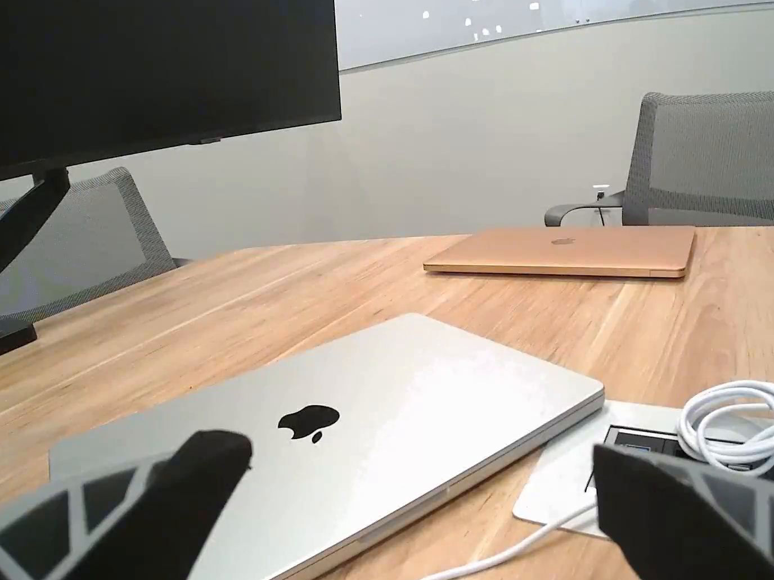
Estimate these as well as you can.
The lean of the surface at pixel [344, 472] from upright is 89 deg.
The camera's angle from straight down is 73 deg.
